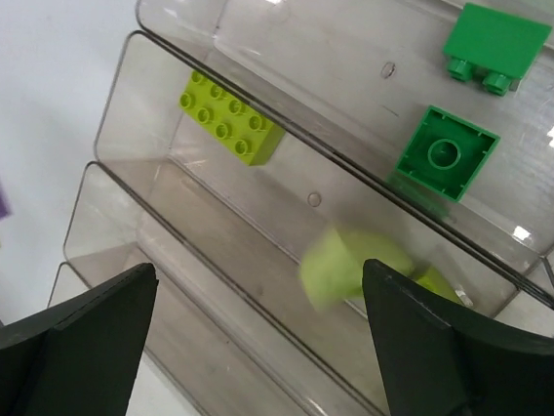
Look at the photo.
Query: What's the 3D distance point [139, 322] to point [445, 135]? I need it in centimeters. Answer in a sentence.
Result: Point [445, 135] lies at a distance from point [139, 322] of about 14.3 cm.
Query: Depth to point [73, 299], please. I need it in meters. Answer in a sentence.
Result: The z-distance from the camera to point [73, 299] is 0.105 m.
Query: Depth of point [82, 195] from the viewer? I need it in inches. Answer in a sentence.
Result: In this image, the depth of point [82, 195] is roughly 9.3 in.
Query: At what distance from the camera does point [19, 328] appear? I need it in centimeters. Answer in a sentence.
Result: In camera coordinates, point [19, 328] has a depth of 8.4 cm.
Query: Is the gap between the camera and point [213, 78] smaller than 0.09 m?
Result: nope
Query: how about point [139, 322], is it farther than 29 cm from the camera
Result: nope
